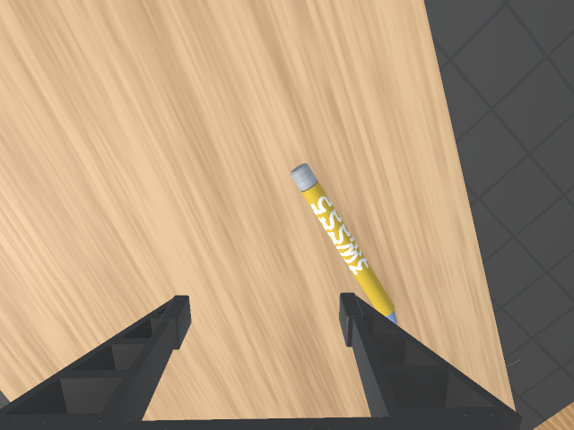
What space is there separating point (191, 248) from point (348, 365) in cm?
13.0

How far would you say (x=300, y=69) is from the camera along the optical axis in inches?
6.98

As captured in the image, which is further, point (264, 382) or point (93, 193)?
point (264, 382)

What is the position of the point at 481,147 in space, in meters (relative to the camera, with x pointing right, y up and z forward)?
(0.106, 0.037, 0.192)

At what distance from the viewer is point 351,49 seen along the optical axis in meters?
0.175

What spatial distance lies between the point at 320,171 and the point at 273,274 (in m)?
0.069

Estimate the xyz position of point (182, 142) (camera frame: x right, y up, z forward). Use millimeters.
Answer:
(-55, 38, 187)

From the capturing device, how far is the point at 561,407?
0.830ft

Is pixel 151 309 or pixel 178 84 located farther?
pixel 151 309

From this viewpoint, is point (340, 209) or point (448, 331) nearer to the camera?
point (340, 209)

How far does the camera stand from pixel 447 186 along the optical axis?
0.651ft

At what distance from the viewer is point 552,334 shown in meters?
0.233

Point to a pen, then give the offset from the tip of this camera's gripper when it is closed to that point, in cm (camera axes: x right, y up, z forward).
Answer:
[343, 239], offset (4.1, 2.7, 4.1)

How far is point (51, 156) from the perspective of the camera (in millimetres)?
188

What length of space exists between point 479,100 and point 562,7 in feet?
0.179

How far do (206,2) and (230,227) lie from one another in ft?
0.375

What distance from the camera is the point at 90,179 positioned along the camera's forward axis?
19.3cm

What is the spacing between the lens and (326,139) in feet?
0.619
